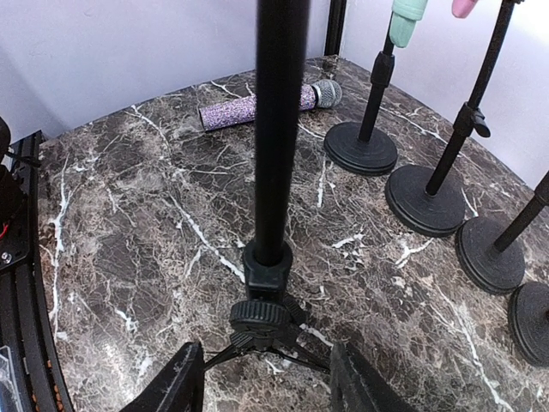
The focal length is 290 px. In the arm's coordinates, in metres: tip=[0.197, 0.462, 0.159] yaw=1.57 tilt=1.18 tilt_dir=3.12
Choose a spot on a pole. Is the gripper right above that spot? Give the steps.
Pole: pixel (283, 19)
Where the gripper would land: (258, 394)
Gap right in the picture ≈ -0.002 m
Gap up in the picture ≈ 0.031 m
Picture right, in the arm's axes = (cos(yaw), sin(yaw)) = (cos(1.57), sin(1.57)) = (0.001, 1.000)
Picture up, in the arm's axes = (-sin(yaw), cos(yaw)) = (-1.000, 0.001)
Move = gap right × picture right + gap up × picture up = -0.002 × (0.001, 1.000) + 0.031 × (-1.000, 0.001) = (-0.031, -0.002) m
Target = tip + move = (0.197, 0.462) + (-0.031, -0.002) = (0.166, 0.460) m
Length of the move = √((-0.031)² + (-0.002)²) = 0.031 m
Lined up (within 0.02 m)? 0.031 ≥ 0.02, so no
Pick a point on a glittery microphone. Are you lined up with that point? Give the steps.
Glittery microphone: pixel (322, 93)
Where the gripper would land: (258, 394)
Gap right in the picture ≈ 0.094 m
Gap up in the picture ≈ 0.407 m
Picture right, in the arm's axes = (cos(yaw), sin(yaw)) = (cos(1.57), sin(1.57)) = (0.001, 1.000)
Picture up, in the arm's axes = (-sin(yaw), cos(yaw)) = (-1.000, 0.001)
Move = gap right × picture right + gap up × picture up = 0.094 × (0.001, 1.000) + 0.407 × (-1.000, 0.001) = (-0.407, 0.094) m
Target = tip + move = (0.197, 0.462) + (-0.407, 0.094) = (-0.210, 0.556) m
Length of the move = √((-0.407)² + 0.094²) = 0.418 m
Lined up (within 0.02 m)? 0.418 ≥ 0.02, so no
